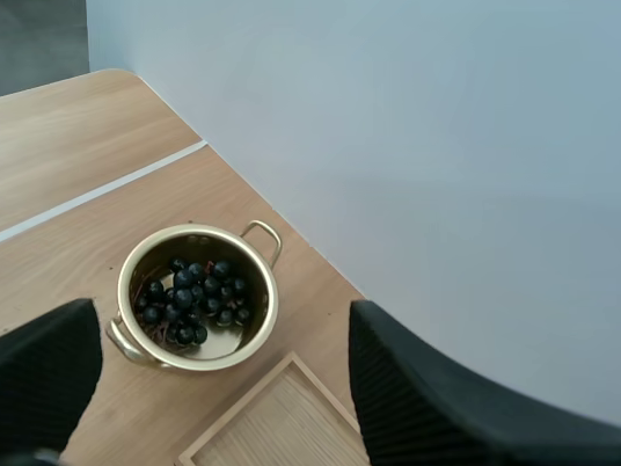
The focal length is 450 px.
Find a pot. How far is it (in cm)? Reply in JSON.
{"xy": [138, 267], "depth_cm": 47.3}
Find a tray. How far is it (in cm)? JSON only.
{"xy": [272, 422], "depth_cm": 46.1}
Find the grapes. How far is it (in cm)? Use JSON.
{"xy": [191, 298], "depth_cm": 46.5}
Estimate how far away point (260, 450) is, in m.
0.440
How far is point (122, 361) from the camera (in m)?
0.464
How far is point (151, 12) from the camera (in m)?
0.661
